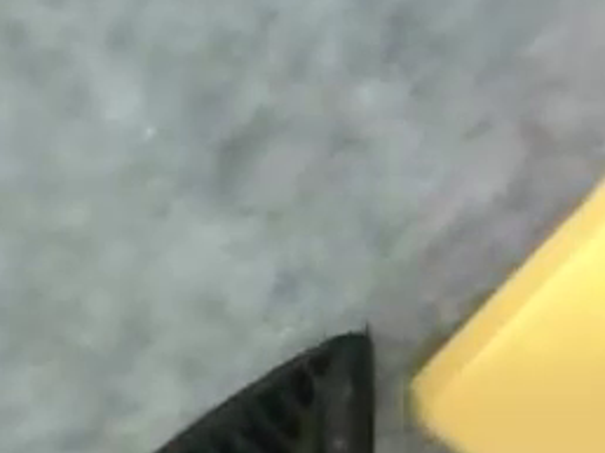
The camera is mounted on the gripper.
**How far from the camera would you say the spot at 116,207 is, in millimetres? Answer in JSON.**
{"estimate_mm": 113}

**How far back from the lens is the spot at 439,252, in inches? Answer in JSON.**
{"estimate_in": 4.6}

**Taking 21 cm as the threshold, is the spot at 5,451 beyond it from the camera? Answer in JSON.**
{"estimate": false}

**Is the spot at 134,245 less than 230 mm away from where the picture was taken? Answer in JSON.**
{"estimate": true}

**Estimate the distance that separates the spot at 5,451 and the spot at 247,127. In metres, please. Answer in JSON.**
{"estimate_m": 0.045}

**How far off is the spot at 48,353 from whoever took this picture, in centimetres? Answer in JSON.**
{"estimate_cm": 11.8}

